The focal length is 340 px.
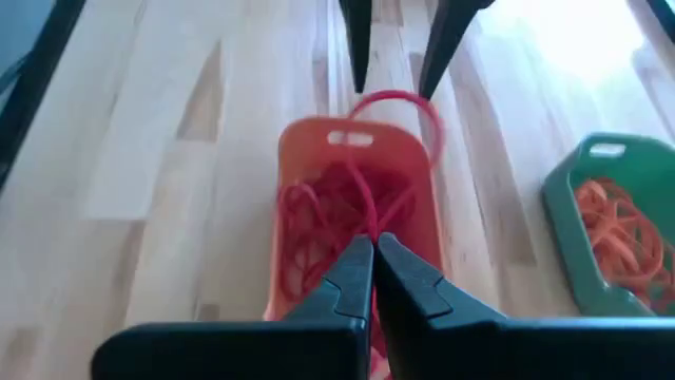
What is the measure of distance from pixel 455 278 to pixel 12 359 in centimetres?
28.6

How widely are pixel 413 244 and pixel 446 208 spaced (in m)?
0.071

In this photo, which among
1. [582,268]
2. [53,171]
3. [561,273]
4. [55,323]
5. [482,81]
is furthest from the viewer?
[482,81]

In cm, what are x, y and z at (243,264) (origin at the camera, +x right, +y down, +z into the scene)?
(-7.1, 5.2, 24.1)

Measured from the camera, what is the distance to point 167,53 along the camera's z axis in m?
0.307

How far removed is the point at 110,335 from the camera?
20.7cm

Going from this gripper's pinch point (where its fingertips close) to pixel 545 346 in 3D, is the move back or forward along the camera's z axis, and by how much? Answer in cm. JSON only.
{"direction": "back", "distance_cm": 7.4}

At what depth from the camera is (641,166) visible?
0.306m

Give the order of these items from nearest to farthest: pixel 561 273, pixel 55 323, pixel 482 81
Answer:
1. pixel 55 323
2. pixel 561 273
3. pixel 482 81

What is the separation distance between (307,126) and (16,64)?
245 mm

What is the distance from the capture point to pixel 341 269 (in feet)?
0.256

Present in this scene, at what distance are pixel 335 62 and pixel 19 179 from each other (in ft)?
0.883

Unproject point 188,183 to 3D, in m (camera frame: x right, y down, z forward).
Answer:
(-0.118, -0.006, 0.259)

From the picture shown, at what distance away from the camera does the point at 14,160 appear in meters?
0.240

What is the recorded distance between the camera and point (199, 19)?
0.331 meters

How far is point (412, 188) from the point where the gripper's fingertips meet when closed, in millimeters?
145

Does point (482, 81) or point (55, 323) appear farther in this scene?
point (482, 81)

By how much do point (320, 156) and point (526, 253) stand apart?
0.630 feet

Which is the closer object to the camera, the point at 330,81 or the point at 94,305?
the point at 94,305

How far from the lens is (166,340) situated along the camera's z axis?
3.4cm

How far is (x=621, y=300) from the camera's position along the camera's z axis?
0.761 ft

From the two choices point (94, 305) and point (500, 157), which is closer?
point (94, 305)

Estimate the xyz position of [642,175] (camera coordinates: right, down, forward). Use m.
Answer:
(0.272, -0.014, 0.310)

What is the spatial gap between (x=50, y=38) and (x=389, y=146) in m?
0.301

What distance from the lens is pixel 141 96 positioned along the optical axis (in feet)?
0.927

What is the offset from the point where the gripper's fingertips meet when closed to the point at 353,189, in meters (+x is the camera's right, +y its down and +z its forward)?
(-0.003, -0.019, 0.157)

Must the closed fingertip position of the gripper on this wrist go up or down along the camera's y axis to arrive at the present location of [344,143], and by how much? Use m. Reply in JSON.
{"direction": "up", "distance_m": 0.054}
